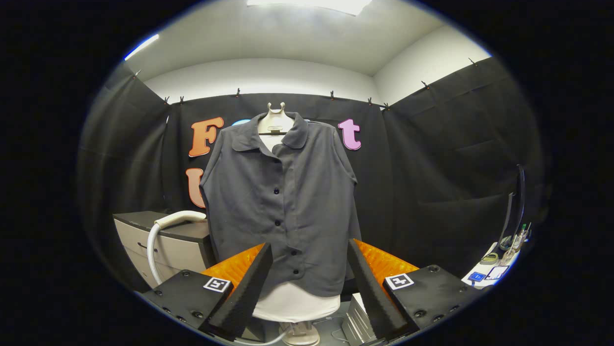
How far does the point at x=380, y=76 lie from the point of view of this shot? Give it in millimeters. around 1823 mm
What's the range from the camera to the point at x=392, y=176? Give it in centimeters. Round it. around 124 cm
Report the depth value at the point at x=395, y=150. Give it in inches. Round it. around 48 in
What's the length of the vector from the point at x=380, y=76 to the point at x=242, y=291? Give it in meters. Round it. around 2.72 m
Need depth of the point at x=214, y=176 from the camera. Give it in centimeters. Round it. around 40 cm
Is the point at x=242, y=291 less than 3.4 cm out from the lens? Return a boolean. false
